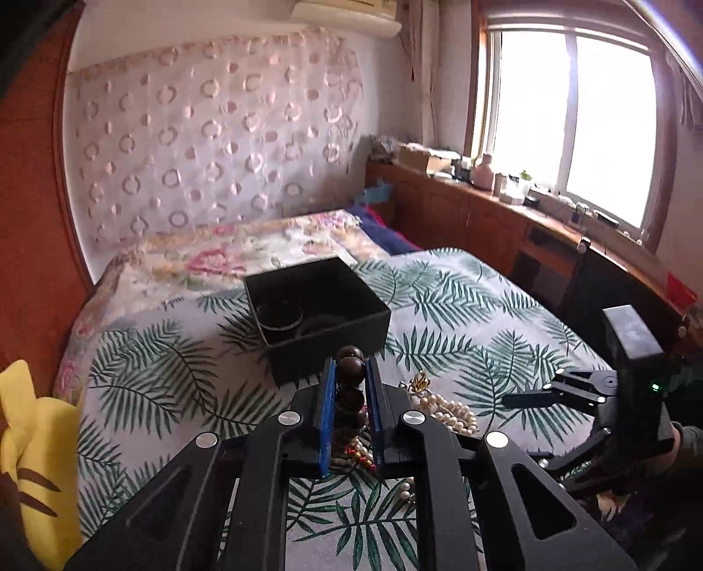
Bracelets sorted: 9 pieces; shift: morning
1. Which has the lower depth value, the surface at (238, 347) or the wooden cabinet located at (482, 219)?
surface at (238, 347)
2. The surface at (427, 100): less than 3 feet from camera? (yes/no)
no
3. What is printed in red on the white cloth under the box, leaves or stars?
Leaves, but they're green, not red
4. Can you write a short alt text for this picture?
A gripper holds dark round beads above a leaf-patterned bed with an open black box on it.
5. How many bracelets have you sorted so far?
9 pieces
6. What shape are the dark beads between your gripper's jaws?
Round, like little balls
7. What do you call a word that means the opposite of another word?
A word with the opposite meaning is called an antonym.
